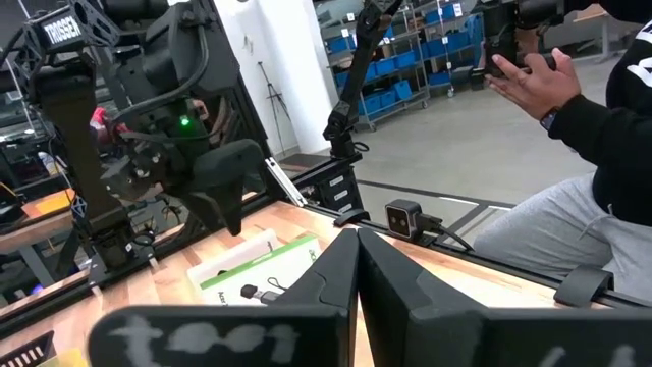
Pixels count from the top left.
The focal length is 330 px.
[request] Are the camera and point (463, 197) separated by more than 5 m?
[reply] No.
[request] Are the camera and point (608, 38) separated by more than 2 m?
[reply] Yes.
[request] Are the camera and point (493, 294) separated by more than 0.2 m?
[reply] Yes.
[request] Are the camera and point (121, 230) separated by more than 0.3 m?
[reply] Yes.
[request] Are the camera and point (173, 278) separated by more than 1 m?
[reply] No.
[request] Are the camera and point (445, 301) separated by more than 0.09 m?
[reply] No.
